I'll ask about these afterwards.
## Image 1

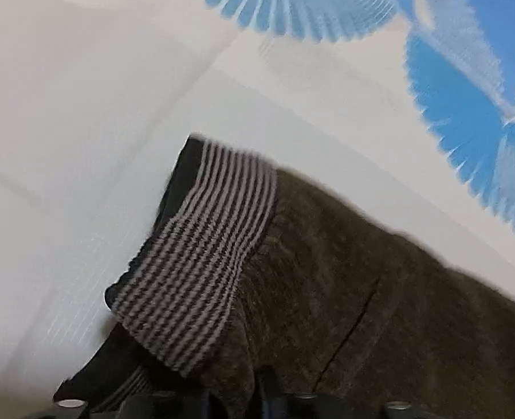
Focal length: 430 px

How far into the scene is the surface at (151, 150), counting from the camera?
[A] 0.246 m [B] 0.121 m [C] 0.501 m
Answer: A
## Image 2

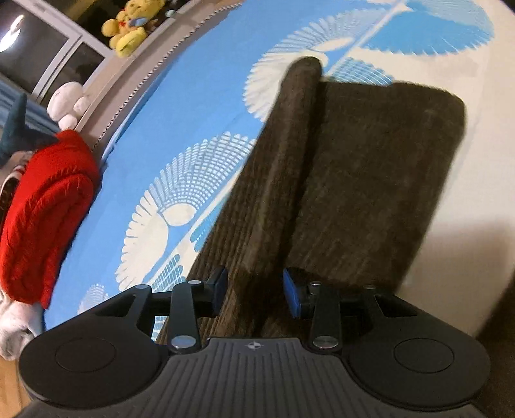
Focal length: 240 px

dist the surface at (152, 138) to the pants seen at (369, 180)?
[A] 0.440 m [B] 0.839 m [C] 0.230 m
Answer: A
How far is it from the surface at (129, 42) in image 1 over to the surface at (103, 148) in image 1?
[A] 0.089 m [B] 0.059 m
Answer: A
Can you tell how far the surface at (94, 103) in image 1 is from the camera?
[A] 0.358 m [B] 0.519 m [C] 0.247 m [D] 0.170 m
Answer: C
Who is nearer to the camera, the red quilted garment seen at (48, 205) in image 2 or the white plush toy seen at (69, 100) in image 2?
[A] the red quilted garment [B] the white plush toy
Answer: A
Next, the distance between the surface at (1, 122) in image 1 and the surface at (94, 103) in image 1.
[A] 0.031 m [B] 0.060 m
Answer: B
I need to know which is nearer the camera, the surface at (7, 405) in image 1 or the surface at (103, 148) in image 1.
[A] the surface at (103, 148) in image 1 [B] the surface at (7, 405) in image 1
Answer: B
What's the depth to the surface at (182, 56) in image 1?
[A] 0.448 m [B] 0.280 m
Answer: B
